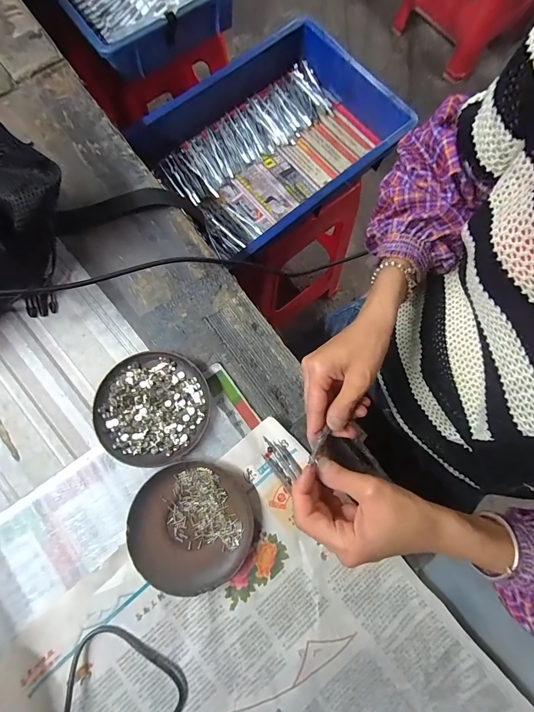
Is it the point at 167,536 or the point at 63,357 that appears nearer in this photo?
the point at 167,536

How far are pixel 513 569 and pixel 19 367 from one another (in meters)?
0.491

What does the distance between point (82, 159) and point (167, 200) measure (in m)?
0.117

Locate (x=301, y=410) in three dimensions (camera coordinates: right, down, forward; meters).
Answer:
(0.037, 0.059, 0.368)

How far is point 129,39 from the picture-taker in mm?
554

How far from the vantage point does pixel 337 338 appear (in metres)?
0.316

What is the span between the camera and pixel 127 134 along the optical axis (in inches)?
20.71

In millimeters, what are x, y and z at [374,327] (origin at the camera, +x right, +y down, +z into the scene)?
(99, -26, 308)

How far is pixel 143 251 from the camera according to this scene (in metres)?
0.398

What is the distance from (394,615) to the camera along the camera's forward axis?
325 mm

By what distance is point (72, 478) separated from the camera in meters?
0.343

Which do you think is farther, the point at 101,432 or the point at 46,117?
the point at 46,117

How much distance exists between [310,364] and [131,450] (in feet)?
0.649

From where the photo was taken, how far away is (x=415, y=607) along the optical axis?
12.81 inches

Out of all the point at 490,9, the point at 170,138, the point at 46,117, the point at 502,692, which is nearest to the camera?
the point at 502,692

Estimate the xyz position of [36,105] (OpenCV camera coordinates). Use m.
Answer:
(-0.291, -0.316, 0.425)

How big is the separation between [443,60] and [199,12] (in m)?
1.046

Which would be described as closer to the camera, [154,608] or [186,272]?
[154,608]

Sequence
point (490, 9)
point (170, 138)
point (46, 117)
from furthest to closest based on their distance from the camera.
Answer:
point (490, 9), point (170, 138), point (46, 117)

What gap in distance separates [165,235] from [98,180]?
110 millimetres

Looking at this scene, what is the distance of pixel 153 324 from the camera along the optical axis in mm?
382

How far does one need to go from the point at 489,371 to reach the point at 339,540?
0.198 meters

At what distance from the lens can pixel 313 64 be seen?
63.3cm
